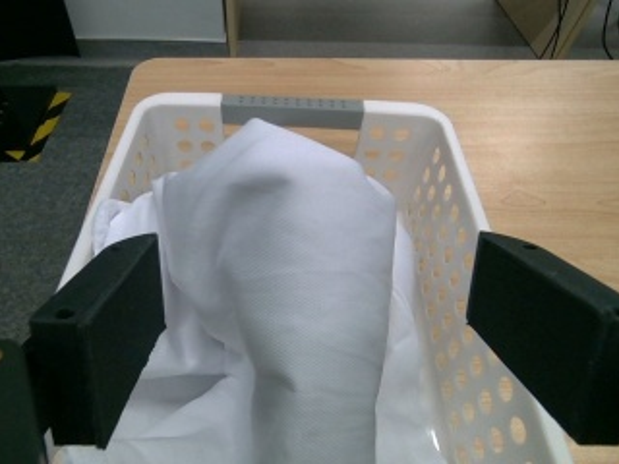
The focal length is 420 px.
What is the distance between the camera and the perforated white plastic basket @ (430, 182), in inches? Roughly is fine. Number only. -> 9
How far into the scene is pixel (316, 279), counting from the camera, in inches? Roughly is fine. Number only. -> 5
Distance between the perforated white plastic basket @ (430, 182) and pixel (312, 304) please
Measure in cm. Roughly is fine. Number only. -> 15
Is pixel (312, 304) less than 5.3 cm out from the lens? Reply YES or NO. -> NO.
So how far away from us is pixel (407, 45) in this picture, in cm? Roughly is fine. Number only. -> 166
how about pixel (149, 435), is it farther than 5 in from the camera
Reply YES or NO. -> YES.
